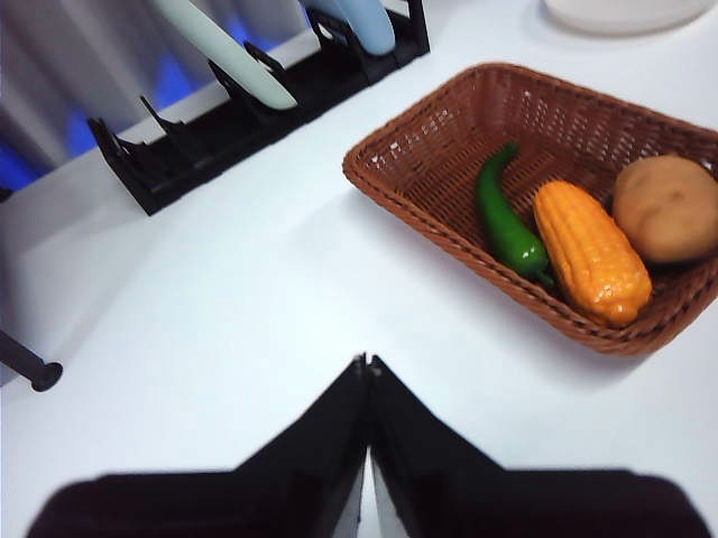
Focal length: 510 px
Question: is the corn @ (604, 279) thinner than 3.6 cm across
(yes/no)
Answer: no

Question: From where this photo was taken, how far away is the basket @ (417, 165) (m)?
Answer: 0.479 m

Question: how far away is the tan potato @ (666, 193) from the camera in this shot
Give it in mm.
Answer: 320 mm

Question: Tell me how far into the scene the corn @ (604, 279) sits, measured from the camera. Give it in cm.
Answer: 30.8 cm

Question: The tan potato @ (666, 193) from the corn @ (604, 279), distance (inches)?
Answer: 2.8 in

